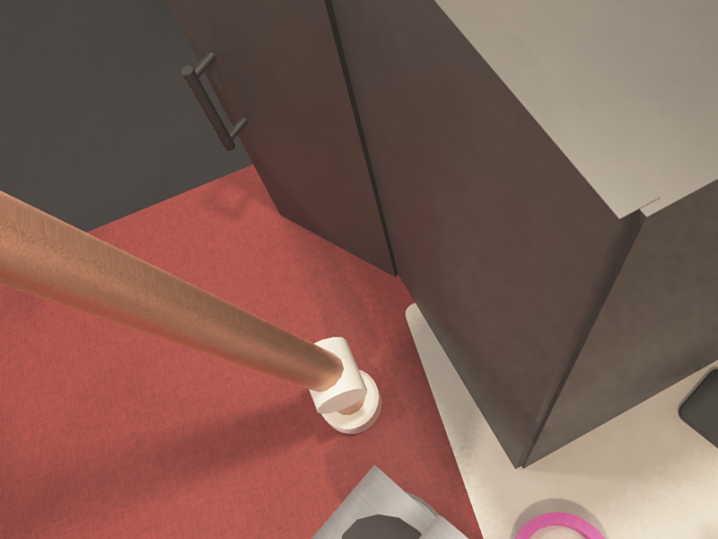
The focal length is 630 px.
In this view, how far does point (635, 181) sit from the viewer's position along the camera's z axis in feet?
0.670

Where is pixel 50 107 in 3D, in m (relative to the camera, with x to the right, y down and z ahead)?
(-0.953, -0.501, 1.956)

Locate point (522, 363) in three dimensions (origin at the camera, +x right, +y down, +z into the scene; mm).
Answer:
(107, 61, 412)

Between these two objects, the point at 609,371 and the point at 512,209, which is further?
the point at 609,371

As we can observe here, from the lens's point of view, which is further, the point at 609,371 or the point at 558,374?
the point at 609,371

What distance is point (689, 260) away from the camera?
10.66 inches

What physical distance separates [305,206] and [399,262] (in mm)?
137

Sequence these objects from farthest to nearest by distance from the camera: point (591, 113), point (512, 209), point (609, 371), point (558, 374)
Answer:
point (609, 371) → point (558, 374) → point (512, 209) → point (591, 113)

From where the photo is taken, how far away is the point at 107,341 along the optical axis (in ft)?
2.699

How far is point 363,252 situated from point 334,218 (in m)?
0.066

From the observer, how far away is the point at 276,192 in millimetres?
790

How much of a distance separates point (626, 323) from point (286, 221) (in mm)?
597

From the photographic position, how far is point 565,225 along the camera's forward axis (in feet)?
0.788

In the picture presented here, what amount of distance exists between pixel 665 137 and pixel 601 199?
3.2 cm

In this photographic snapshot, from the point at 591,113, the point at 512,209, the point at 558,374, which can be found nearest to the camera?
the point at 591,113

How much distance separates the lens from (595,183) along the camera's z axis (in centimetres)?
20.6

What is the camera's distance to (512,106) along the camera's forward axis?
0.763 ft

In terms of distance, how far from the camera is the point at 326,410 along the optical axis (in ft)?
2.027

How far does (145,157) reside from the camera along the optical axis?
1807 mm

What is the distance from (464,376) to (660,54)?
0.506m

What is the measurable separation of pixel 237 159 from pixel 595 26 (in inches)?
62.60

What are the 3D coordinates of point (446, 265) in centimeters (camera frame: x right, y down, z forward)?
(6.7, -0.3, 48.7)
